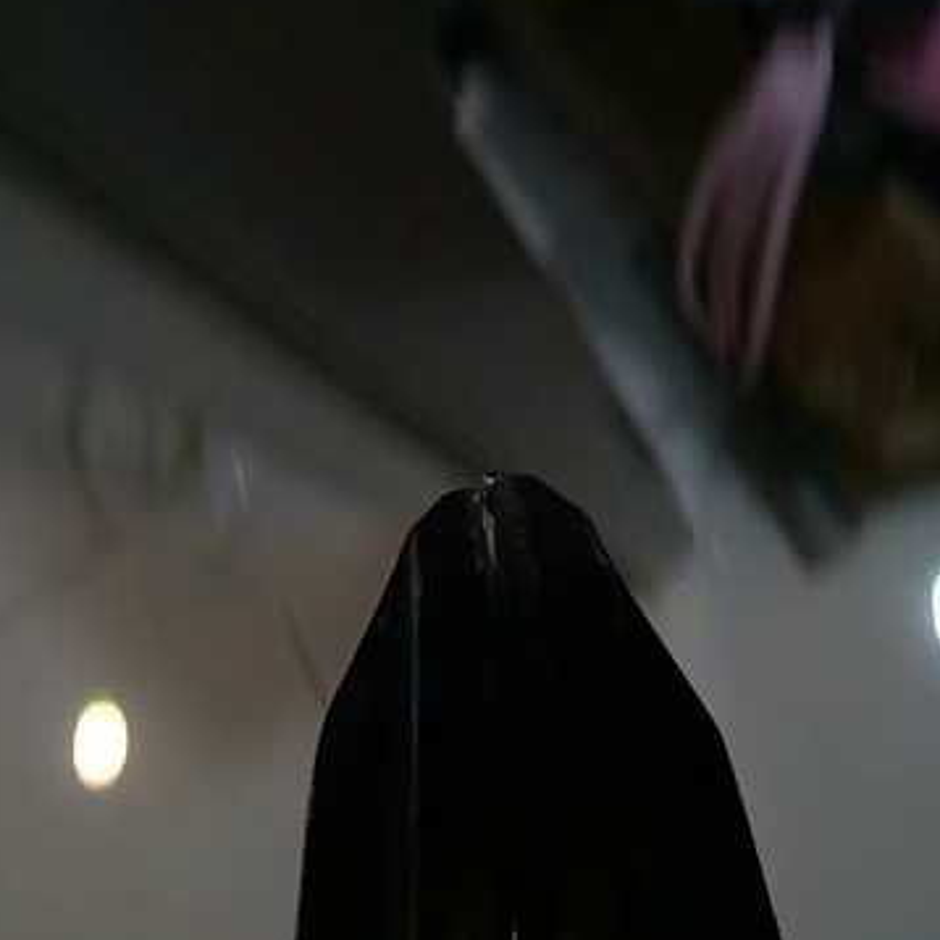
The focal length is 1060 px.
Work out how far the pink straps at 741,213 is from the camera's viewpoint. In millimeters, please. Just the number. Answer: 457
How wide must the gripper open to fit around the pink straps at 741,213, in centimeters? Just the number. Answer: 4.6
